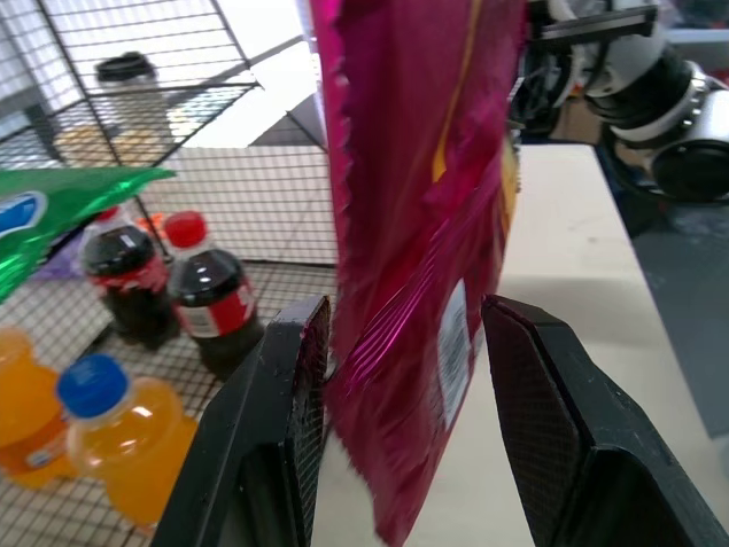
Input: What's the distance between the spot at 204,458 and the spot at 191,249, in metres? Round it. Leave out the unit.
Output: 0.28
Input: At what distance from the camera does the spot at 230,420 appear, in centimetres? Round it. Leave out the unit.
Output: 6
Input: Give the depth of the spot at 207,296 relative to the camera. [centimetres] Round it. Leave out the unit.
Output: 33
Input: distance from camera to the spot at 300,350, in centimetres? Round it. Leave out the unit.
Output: 7
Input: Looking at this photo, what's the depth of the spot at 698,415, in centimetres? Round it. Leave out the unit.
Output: 31
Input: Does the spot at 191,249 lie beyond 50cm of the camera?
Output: Nope
